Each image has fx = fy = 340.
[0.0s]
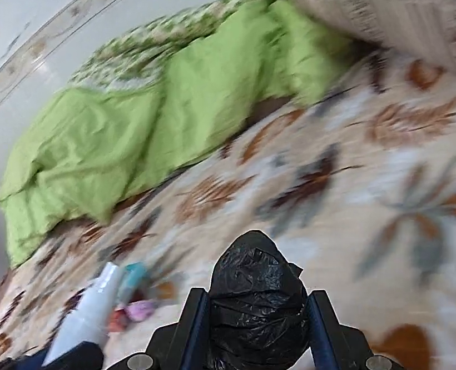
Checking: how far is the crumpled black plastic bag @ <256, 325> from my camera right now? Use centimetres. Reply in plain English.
The distance from the camera to the crumpled black plastic bag @ <256, 325> comes out to 10.3 centimeters.
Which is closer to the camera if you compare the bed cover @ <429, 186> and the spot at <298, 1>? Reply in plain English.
Comparing the bed cover @ <429, 186> and the spot at <298, 1>, the smaller distance from the camera belongs to the bed cover @ <429, 186>.
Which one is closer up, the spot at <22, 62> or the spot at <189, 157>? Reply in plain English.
For the spot at <22, 62> versus the spot at <189, 157>, closer to the camera is the spot at <189, 157>.
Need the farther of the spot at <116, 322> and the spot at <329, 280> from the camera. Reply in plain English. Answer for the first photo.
Depth comparison of the spot at <116, 322> and the spot at <329, 280>: the farther is the spot at <116, 322>.
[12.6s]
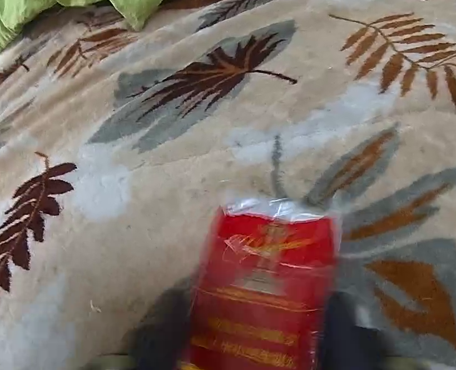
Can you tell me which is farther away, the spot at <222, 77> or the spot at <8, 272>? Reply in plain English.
In this photo, of the spot at <222, 77> and the spot at <8, 272>, the more distant one is the spot at <222, 77>.
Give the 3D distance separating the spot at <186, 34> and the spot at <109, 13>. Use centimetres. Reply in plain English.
Measured point to point, the spot at <186, 34> and the spot at <109, 13> are 17.9 centimeters apart.
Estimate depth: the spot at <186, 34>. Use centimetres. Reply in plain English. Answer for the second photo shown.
By my estimate, the spot at <186, 34> is 31.8 centimeters from the camera.
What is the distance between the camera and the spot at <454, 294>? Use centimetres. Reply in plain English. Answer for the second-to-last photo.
Seen from the camera, the spot at <454, 294> lies at a depth of 21.0 centimeters.
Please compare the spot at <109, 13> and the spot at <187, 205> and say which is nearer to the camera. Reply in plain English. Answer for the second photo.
Between the spot at <109, 13> and the spot at <187, 205>, the one closer to the camera is the spot at <187, 205>.
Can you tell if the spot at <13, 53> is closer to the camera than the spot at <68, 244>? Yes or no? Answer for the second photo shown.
No.
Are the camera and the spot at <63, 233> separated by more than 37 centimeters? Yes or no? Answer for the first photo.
Yes.
